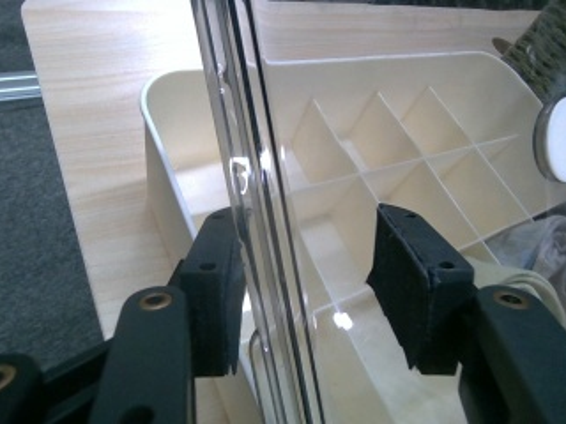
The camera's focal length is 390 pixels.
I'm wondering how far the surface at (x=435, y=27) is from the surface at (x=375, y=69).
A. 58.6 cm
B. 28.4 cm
B.
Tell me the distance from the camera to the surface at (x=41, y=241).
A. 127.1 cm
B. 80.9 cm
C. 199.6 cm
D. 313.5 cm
B.
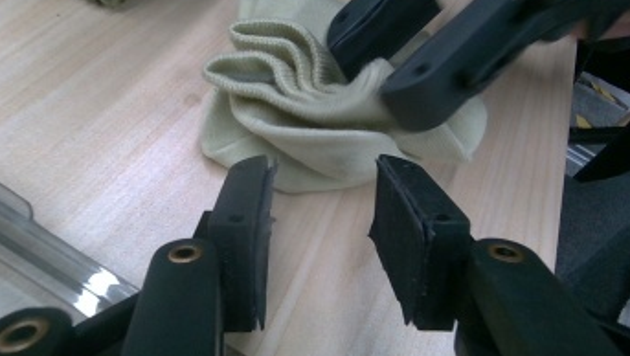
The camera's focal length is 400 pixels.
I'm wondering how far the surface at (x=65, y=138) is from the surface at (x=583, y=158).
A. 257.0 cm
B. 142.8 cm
B.
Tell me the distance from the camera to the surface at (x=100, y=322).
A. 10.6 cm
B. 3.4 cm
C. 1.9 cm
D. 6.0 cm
D.
